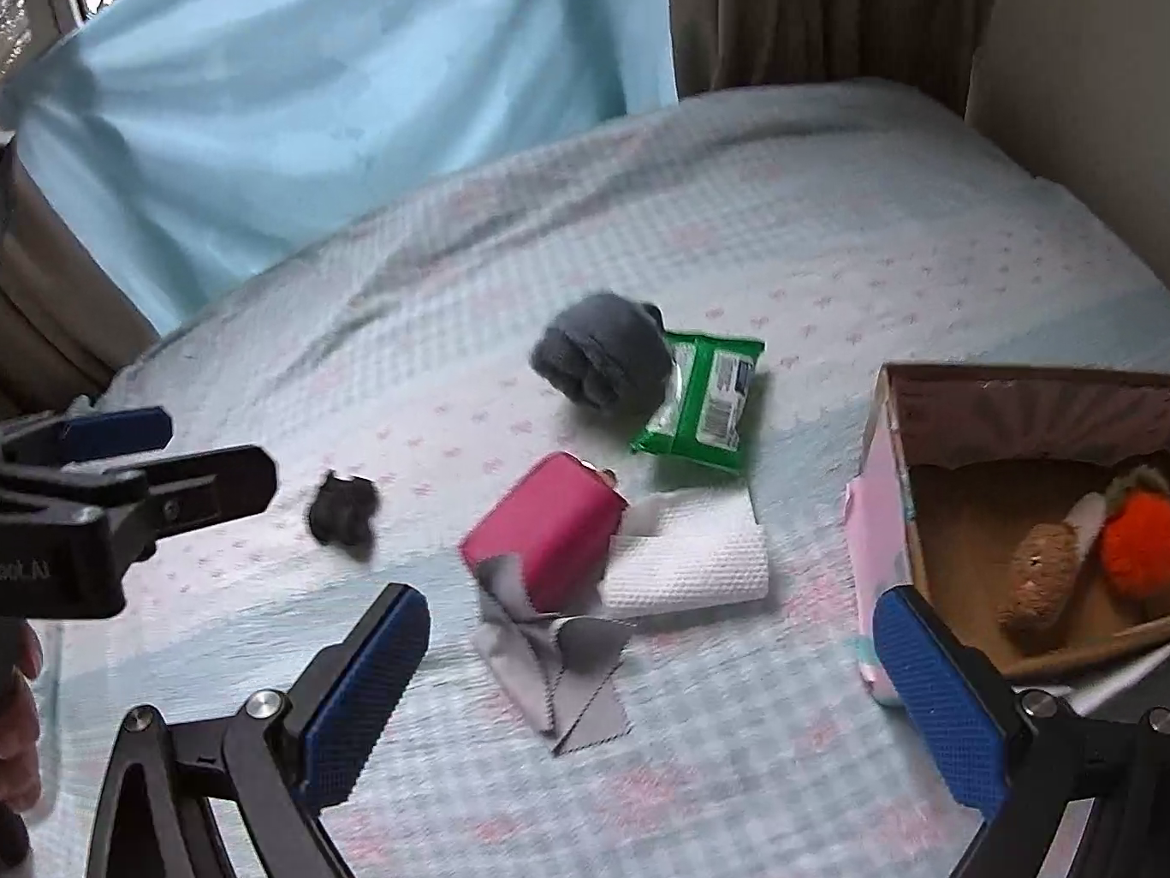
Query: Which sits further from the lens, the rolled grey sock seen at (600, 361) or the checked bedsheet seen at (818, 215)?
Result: checked bedsheet
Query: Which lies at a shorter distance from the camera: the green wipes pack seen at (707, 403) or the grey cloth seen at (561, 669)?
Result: grey cloth
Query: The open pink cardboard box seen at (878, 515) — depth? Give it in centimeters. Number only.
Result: 26
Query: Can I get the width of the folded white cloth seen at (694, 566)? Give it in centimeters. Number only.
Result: 10
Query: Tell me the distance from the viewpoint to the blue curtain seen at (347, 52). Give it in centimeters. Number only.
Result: 58
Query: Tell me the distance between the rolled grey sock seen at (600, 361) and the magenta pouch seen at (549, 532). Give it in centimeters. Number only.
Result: 12
